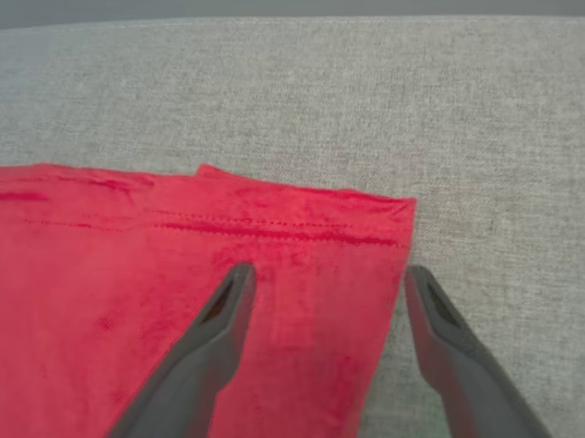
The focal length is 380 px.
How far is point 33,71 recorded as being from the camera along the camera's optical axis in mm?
182

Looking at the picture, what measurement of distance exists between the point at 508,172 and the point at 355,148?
52mm

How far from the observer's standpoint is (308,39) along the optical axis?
0.525ft

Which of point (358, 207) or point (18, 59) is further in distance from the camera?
point (18, 59)

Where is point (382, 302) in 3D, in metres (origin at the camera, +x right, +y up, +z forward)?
(0.029, -0.027, 0.117)

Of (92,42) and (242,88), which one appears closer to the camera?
(242,88)

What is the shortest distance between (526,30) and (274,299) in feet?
0.455

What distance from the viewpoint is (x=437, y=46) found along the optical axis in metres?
0.145

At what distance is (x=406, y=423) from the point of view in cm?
10.5

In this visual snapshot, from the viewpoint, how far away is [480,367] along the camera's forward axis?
69mm

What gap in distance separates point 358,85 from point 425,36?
35 millimetres

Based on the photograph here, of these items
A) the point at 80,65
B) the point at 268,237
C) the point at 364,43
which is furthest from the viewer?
the point at 80,65

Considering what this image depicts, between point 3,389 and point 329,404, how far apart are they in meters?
0.115

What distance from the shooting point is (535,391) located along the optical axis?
101 millimetres

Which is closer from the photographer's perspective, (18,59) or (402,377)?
(402,377)

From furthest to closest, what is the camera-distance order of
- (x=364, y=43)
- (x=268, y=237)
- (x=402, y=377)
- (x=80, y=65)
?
1. (x=80, y=65)
2. (x=364, y=43)
3. (x=268, y=237)
4. (x=402, y=377)

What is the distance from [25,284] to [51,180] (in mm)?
41

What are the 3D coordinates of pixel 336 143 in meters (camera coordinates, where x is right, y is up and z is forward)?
(0.016, 0.027, 0.138)

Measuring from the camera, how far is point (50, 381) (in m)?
0.130

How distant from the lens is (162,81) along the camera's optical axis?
16.4 centimetres

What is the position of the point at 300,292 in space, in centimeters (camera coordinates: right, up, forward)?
(0.3, -2.4, 12.4)

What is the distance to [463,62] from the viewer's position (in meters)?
0.140

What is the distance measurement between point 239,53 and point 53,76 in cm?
8.8
